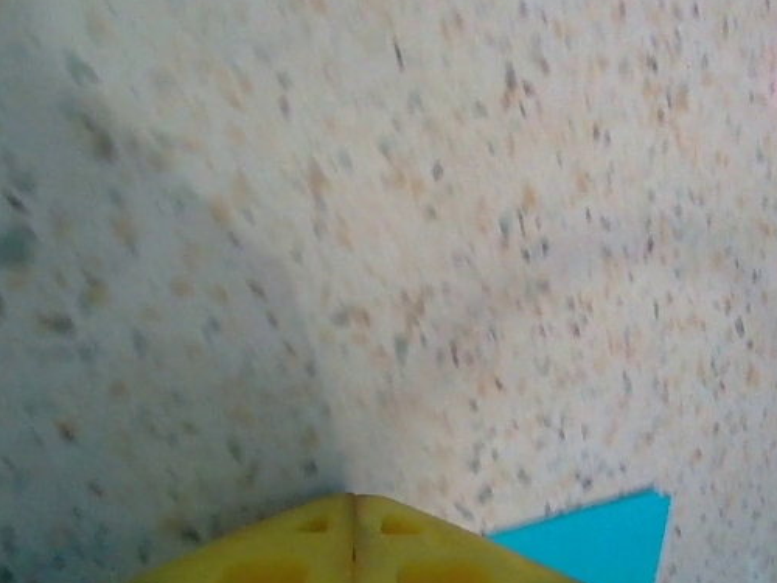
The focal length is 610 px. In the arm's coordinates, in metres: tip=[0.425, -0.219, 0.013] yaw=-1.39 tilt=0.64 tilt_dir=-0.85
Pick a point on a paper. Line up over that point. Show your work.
Paper: pixel (594, 552)
Spot straight below the gripper: (346, 522)
Gap right in the picture ≈ 0.063 m
Gap up in the picture ≈ -0.025 m
Picture right, in the arm's axes = (cos(yaw), sin(yaw)) = (cos(-1.39), sin(-1.39)) = (0.180, -0.984)
Picture up, in the arm's axes = (-sin(yaw), cos(yaw)) = (0.984, 0.180)
Move = gap right · picture right + gap up · picture up = 0.063 · (0.180, -0.984) + (-0.025) · (0.984, 0.180) = (-0.013, -0.066) m
New position = tip + move = (0.425, -0.219) + (-0.013, -0.066) = (0.412, -0.285) m
Distance to move = √((-0.013)² + (-0.066)²) = 0.067 m
Lined up before the move (within 0.02 m)? 0.067 ≥ 0.02, so no
